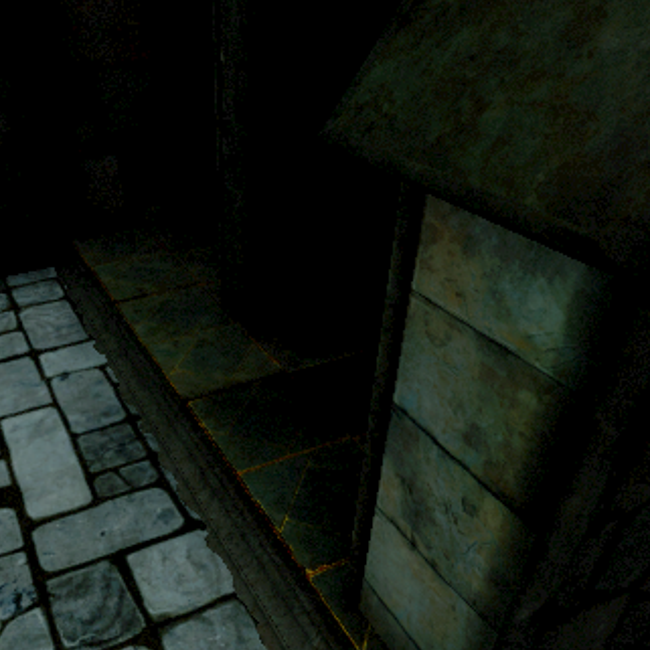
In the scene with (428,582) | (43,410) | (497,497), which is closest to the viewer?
(497,497)

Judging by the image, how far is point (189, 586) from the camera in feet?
10.9

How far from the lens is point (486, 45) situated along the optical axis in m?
1.58

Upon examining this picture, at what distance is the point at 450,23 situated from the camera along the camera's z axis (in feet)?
5.53

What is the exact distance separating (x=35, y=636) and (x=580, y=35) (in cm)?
323

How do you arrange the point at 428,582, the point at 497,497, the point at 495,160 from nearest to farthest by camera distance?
1. the point at 495,160
2. the point at 497,497
3. the point at 428,582

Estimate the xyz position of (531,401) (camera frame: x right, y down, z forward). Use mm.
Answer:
(534, 220, 1852)

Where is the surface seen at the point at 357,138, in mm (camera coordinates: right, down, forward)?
(64, -460, 1757)

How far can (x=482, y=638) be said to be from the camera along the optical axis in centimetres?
224

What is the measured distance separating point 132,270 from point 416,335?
4300 millimetres

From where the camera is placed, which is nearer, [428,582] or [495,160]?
[495,160]

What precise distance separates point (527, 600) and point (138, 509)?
2.52 m

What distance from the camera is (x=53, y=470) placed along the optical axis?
13.1 ft

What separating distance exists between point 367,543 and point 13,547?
2.10 metres

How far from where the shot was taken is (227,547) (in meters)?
3.51

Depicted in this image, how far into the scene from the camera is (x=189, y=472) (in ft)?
13.2

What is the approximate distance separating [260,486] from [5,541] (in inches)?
60.9

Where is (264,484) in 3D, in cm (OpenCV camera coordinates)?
(-36, 93, 363)

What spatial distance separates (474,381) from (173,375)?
289 centimetres

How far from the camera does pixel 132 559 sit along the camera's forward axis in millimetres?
3421

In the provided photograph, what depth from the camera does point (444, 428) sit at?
86.1 inches
